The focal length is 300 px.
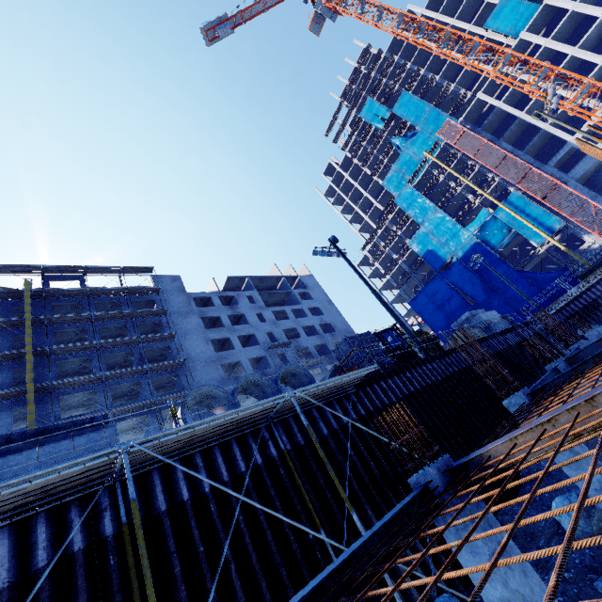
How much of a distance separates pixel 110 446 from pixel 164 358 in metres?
32.0

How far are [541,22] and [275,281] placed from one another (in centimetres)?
5616

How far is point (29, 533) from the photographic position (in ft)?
18.2

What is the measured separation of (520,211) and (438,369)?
40226 millimetres

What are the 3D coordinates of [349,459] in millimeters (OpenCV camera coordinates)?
(1540, 5039, 9570)

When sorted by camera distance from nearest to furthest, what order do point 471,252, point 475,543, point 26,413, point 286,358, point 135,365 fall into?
1. point 475,543
2. point 26,413
3. point 135,365
4. point 286,358
5. point 471,252

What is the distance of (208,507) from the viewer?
6992 mm

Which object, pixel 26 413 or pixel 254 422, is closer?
pixel 254 422

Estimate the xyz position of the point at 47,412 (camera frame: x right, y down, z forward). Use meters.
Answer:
(-22.54, 9.91, 26.77)

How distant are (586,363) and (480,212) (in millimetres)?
47479

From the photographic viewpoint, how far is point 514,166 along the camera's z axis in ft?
146

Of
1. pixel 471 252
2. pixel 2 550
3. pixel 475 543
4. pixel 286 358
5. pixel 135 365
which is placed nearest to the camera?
pixel 475 543

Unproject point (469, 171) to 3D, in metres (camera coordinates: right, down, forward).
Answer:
(27.56, -21.11, 49.12)

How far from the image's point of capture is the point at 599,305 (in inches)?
1305

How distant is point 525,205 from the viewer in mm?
42625

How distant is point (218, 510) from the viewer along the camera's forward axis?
7.05 metres

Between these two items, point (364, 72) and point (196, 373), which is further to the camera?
point (364, 72)

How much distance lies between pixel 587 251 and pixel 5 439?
56.5 m

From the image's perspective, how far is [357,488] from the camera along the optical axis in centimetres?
892

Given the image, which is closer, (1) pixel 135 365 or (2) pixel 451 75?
(1) pixel 135 365

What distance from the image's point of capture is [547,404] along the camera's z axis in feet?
18.1

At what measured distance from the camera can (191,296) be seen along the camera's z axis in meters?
44.3

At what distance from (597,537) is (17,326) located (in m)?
41.7
